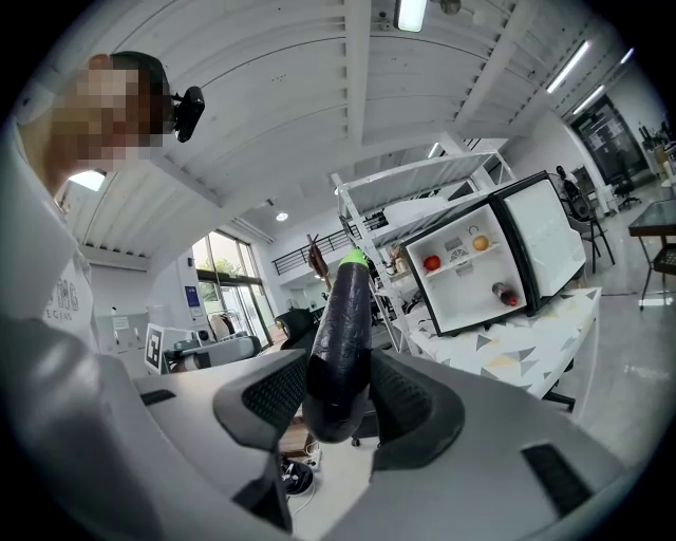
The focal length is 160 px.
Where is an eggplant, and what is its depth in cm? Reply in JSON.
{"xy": [341, 343], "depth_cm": 10.2}
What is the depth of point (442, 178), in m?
1.457
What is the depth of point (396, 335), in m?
1.498
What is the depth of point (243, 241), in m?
5.760
